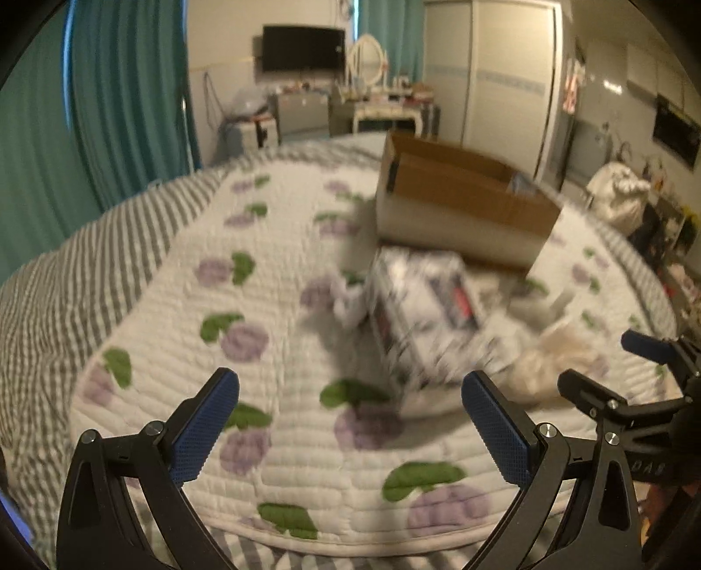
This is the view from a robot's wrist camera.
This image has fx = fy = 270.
**Note to self: check how much farther pixel [255, 197] is from the camera than pixel [468, 469]. Give it in meters.**
It's 0.25 meters farther away.

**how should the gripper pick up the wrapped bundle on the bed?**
gently, gripping it by its sides

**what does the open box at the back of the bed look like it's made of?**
cardboard

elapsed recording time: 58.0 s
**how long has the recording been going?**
58.0 seconds

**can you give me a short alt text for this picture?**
a robot gripper reaches over a bed with a floral quilt, a wrapped bundle and an open box.

